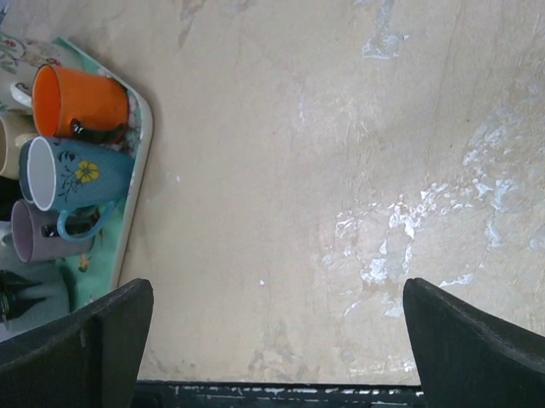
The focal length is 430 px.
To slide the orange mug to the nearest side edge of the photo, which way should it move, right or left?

Left.

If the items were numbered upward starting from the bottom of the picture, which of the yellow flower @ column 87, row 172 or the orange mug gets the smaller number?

The yellow flower.

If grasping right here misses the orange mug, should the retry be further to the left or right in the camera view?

Left.

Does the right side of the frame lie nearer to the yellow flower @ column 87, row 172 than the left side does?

No.

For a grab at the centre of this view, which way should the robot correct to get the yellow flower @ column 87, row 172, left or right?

Left.

